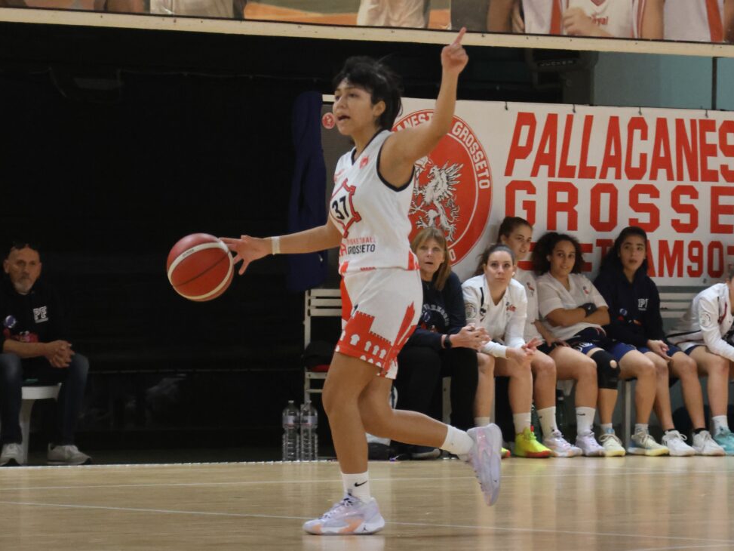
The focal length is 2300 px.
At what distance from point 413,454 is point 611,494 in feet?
14.7

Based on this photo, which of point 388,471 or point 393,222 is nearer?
point 393,222

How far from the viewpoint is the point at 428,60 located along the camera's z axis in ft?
57.5

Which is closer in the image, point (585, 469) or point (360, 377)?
point (360, 377)

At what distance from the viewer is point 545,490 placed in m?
9.59

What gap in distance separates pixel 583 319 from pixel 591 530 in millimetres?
8087

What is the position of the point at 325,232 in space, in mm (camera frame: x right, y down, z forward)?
(-143, -150, 7968)

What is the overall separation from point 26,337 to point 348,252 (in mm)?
7021

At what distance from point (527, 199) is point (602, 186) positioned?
1.99ft

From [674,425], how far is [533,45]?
3364 mm

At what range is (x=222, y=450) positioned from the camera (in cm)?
1608

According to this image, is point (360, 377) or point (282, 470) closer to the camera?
point (360, 377)

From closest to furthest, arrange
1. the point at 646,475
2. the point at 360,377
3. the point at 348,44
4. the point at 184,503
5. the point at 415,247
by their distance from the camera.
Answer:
the point at 360,377, the point at 184,503, the point at 646,475, the point at 415,247, the point at 348,44

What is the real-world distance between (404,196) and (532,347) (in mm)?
5414

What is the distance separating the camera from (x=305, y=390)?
1436cm

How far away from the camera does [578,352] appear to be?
14590 mm

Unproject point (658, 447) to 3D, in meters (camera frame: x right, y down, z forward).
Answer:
(1.81, 1.07, 14.33)

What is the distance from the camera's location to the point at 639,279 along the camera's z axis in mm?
15439

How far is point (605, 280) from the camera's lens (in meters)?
15.4

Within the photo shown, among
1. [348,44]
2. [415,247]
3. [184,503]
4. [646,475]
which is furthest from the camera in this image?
[348,44]

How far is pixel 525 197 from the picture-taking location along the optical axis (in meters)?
15.6

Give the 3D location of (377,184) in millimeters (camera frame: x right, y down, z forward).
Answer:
(34, -292, 7404)

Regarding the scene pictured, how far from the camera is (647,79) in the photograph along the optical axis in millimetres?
17609
